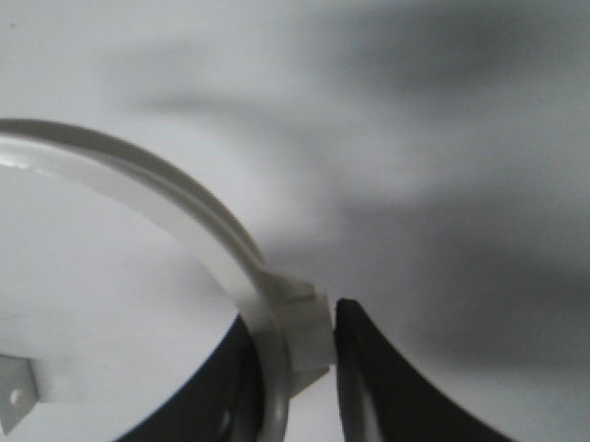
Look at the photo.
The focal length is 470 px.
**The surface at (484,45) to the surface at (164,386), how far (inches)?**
6.4

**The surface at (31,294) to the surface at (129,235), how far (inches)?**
1.9

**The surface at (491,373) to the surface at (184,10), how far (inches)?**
6.2

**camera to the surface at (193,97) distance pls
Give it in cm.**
15.2

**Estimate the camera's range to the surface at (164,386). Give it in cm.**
18.4

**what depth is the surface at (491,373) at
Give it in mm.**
164

